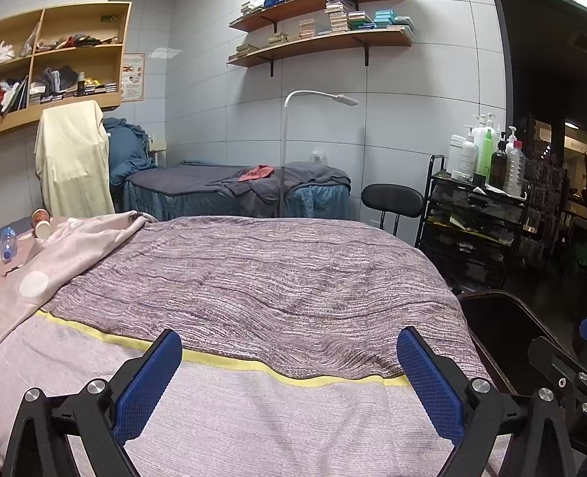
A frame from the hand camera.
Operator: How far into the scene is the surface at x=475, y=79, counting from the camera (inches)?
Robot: approx. 34 in
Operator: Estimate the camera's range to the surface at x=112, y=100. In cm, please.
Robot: approx. 138 cm
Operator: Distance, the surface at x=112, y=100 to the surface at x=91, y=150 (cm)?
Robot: approx. 53 cm
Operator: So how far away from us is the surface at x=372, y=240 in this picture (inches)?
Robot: approx. 19 in
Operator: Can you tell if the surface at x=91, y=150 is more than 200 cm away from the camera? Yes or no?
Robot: no
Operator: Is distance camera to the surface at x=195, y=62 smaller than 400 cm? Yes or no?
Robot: yes
